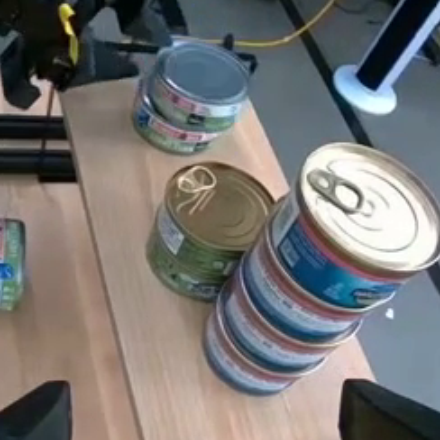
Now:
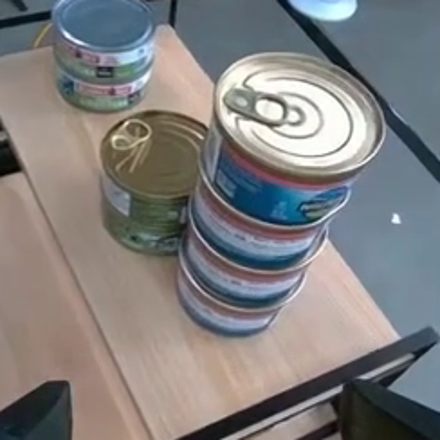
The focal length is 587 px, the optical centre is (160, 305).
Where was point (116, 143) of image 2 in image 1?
[182, 184]
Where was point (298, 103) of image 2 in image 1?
[372, 197]
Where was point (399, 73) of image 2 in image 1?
[422, 177]
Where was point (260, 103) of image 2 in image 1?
[339, 188]
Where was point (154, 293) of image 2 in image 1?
[180, 333]
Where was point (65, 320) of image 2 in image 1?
[77, 335]
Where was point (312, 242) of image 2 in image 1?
[349, 326]
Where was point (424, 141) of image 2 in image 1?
hidden
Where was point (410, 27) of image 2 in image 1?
out of view
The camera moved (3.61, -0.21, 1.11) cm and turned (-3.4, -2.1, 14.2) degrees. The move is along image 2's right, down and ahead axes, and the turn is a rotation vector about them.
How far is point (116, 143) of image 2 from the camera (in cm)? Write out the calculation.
In image 1: (182, 184)
Lens distortion: small
Corrected for the turn = (182, 184) rotated by (3.4, 2.1, -14.2) degrees = (169, 143)
Parallax in x = 169 - 116 = 53 px
Pixels from centre = 169 - 160 = 9 px
Depth = (focal length · move right - pixels from centre · move ahead) / parallax = (587 · 3.61 - 9 · 1.11) / 53 = (2119.07 - 9.99) / 53 = 2109.08 / 53 = 39.8 cm
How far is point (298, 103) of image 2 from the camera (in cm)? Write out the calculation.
In image 1: (372, 197)
Lens distortion: small
Corrected for the turn = (372, 197) rotated by (3.4, 2.1, -14.2) degrees = (361, 106)
Parallax in x = 361 - 298 = 63 px
Pixels from centre = 361 - 160 = 201 px
Depth = (focal length · move right - pixels from centre · move ahead) / parallax = (587 · 3.61 - 201 · 1.11) / 63 = (2119.07 - 223.11) / 63 = 1895.96 / 63 = 30.1 cm
